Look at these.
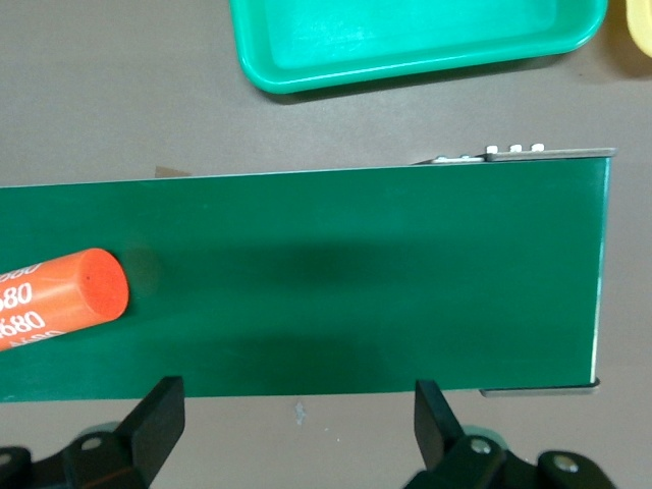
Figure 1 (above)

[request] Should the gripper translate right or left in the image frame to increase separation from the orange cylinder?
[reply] right
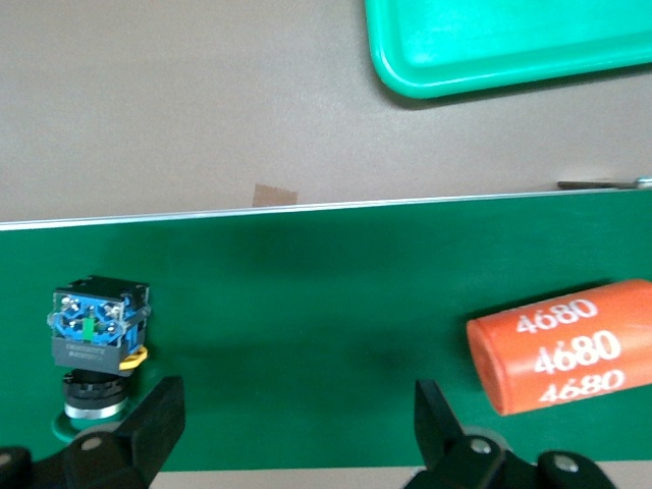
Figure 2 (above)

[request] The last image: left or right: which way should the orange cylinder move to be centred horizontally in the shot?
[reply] left
